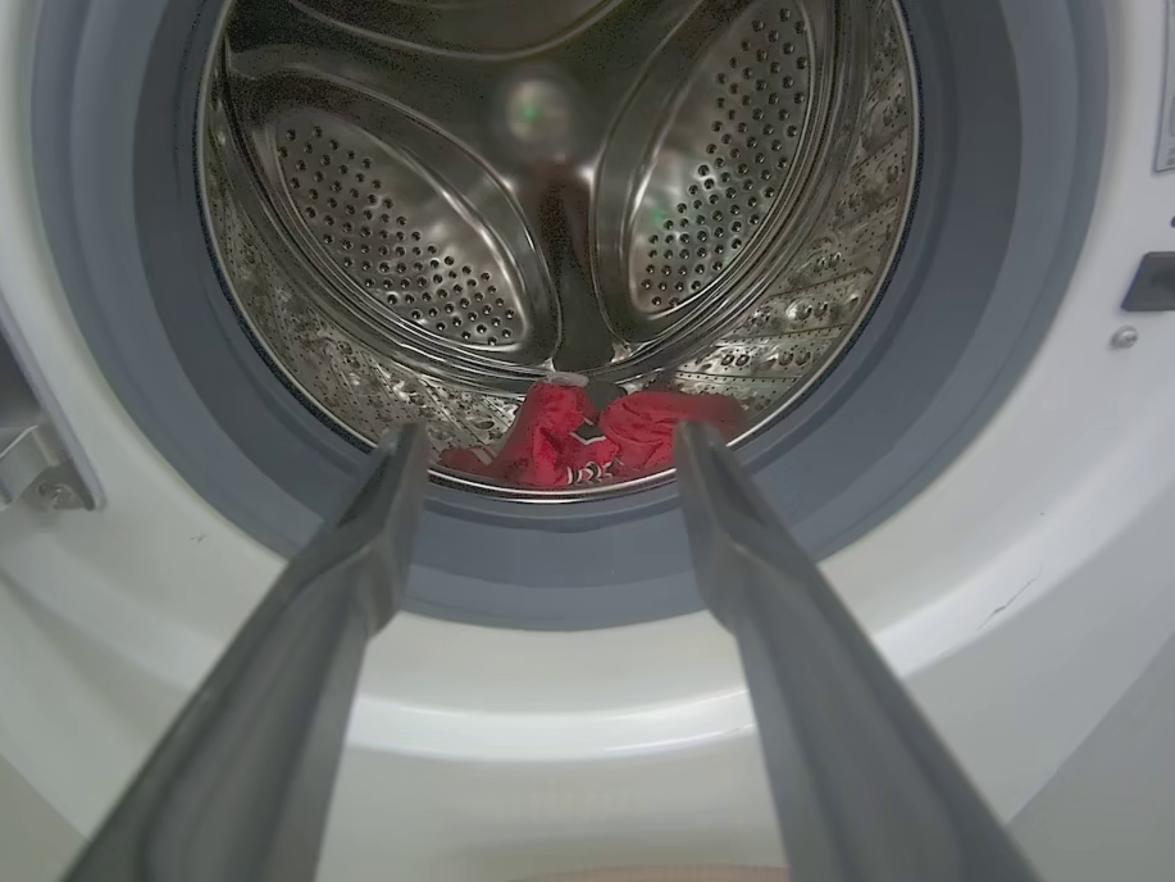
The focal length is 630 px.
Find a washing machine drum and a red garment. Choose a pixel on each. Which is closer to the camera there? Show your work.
Washing machine drum: at (431, 181), depth ≈ 56.6 cm
Red garment: at (642, 418), depth ≈ 40.6 cm
Compare the depths: 40.6 < 56.6
Closer to the camera: red garment
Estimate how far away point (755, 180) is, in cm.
58.2
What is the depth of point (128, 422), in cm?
23.1
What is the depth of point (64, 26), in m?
0.16
